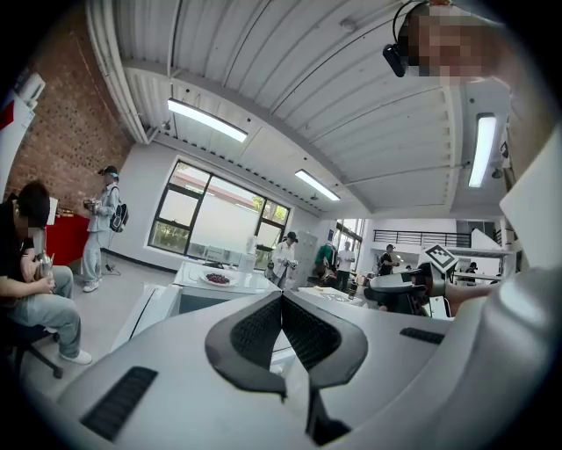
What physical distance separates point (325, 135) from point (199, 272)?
7.251 feet

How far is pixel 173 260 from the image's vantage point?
2514mm

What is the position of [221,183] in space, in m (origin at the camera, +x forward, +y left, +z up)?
(3.380, 1.590, 1.203)

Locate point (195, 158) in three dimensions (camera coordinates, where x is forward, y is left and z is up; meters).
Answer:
(2.700, 2.042, 1.661)

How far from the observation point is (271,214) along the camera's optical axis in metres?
4.26

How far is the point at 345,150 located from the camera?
1.86 metres

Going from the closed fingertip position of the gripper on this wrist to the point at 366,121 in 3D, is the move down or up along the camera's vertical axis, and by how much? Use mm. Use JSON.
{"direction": "up", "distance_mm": 1383}

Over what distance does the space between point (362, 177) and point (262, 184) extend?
97.66 inches

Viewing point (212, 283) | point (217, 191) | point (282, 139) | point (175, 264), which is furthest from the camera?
point (217, 191)

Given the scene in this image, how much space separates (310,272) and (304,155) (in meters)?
3.78

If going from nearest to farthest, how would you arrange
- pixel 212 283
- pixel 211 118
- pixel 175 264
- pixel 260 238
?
pixel 212 283
pixel 211 118
pixel 175 264
pixel 260 238

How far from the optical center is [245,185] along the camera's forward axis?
3.53 meters

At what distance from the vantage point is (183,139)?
231.5cm

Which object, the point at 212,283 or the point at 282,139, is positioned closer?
the point at 212,283

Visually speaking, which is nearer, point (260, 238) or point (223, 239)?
point (223, 239)

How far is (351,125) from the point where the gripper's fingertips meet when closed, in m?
2.11

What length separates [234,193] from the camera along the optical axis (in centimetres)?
360.5

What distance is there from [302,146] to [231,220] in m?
2.64

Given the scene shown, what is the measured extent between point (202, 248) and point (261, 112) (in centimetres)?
322.0

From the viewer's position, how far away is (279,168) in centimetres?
289.8

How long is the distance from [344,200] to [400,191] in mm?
1549

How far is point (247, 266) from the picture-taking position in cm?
313.1

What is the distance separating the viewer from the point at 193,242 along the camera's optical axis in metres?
3.02

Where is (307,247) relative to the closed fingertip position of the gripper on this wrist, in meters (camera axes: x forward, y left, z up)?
(4.038, -0.882, -0.595)

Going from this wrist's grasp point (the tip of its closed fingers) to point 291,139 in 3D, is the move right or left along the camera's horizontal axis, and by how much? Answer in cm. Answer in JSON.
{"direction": "right", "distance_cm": 15.5}

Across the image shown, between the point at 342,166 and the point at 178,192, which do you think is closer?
the point at 342,166

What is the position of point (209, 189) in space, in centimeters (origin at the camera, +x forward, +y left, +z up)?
(320.5, 185.5, 99.6)
